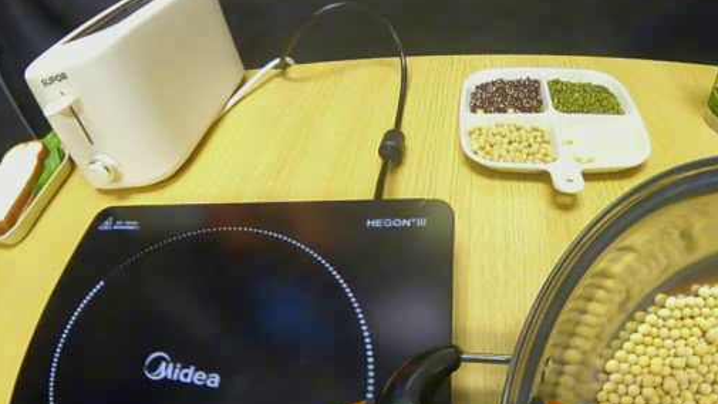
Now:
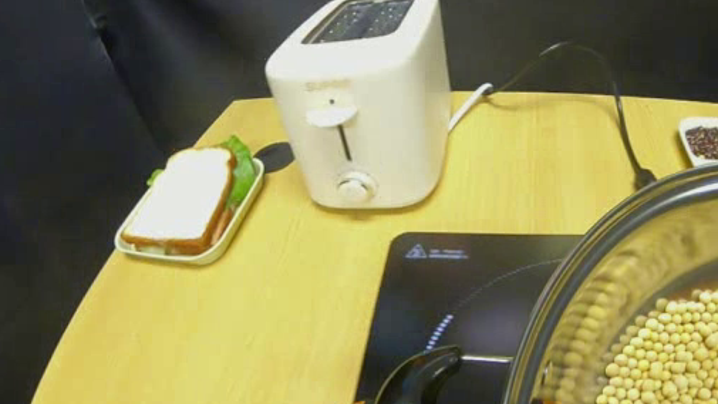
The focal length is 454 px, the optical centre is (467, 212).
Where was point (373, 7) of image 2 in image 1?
out of view
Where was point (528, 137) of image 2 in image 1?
[299, 108]
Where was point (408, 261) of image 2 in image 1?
[101, 234]
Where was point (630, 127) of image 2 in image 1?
[412, 87]
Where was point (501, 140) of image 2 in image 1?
[271, 113]
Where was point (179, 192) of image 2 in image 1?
[3, 183]
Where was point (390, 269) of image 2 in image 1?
[88, 242]
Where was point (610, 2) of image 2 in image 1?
out of view
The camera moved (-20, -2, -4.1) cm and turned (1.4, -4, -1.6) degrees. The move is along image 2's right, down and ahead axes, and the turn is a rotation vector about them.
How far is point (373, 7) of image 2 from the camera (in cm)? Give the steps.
Match in image 1: out of view, so can't triangulate
Depth by eye ≈ 38.4 cm
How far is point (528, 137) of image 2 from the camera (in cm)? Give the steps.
Match in image 1: (299, 108)
Lens distortion: too large to triangulate
Depth by eye ≈ 47.7 cm
